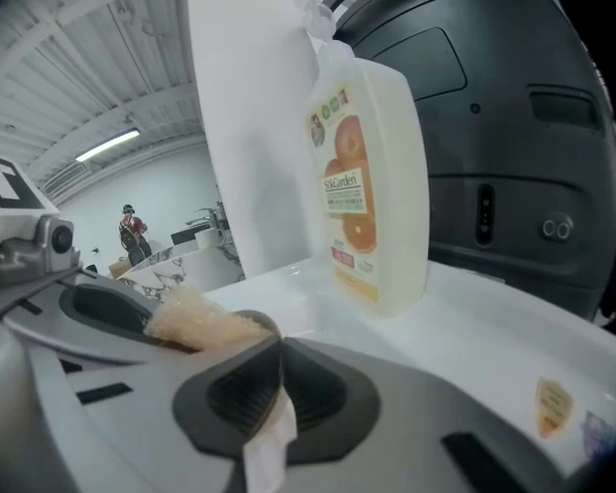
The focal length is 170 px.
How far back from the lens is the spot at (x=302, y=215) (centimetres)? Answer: ~29.9 centimetres
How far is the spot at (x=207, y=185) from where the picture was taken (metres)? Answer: ~3.041 metres
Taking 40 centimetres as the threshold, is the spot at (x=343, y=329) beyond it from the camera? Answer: no
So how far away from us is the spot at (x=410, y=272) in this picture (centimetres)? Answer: ~14.1 centimetres
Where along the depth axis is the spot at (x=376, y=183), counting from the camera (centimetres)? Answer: ~11.3 centimetres
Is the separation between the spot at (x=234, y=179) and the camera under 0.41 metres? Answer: yes
